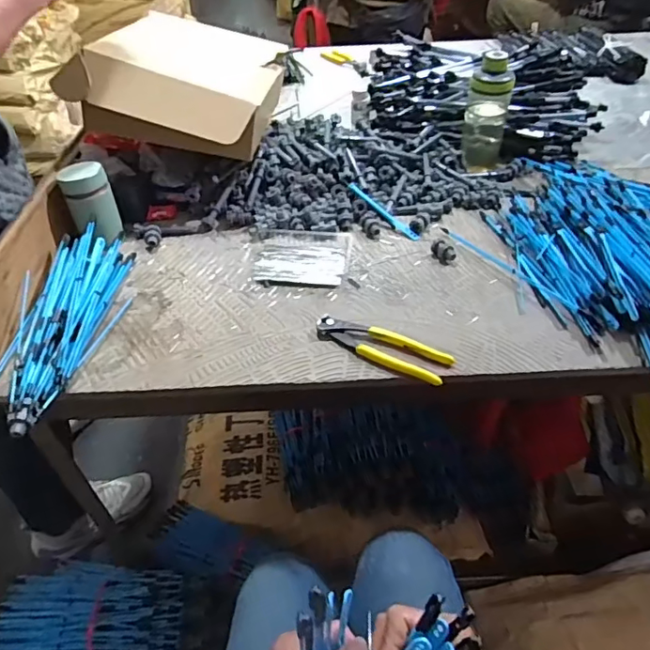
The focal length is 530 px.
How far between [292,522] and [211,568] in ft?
0.695

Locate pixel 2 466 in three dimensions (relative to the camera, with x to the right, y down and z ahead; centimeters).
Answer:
(-62.3, 27.3, 101.8)

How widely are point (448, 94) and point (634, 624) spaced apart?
94.5 cm

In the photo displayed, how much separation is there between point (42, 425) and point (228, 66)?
2.175 ft

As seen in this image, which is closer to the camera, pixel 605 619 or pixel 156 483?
pixel 605 619

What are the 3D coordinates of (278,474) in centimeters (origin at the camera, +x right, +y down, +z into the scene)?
(-9.9, 31.9, 112.3)

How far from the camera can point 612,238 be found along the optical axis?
2.199ft

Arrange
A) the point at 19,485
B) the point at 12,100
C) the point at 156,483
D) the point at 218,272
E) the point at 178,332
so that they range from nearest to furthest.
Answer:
1. the point at 178,332
2. the point at 218,272
3. the point at 19,485
4. the point at 156,483
5. the point at 12,100

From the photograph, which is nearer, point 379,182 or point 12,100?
point 379,182

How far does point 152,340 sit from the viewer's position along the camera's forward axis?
650 millimetres

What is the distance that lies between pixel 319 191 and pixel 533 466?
2.207 ft

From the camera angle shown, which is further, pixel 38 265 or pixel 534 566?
pixel 534 566

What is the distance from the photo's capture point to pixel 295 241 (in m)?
0.782

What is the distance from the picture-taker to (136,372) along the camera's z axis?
0.611 metres

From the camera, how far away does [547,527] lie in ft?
3.516

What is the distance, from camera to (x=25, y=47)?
6.819ft

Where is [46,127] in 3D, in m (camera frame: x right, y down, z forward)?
(-1.176, -0.835, 2.228)

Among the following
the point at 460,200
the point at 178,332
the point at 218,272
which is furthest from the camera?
the point at 460,200

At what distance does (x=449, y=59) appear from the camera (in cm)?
100.1

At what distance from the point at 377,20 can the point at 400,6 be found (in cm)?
9.0

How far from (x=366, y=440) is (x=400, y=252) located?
1.138ft

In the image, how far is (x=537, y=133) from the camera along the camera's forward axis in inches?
34.68

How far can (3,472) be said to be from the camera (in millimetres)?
1023
